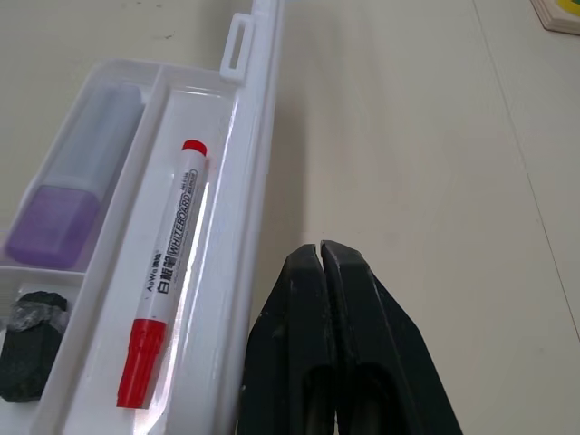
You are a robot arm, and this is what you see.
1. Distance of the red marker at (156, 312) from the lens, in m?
approximately 0.146 m
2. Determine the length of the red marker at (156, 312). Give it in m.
approximately 0.126 m
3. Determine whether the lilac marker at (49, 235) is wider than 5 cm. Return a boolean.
false
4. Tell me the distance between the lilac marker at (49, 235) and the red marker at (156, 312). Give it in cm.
approximately 5.6 cm
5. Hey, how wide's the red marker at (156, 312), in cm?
approximately 1.3 cm
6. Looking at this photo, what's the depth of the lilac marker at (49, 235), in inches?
approximately 5.8 in
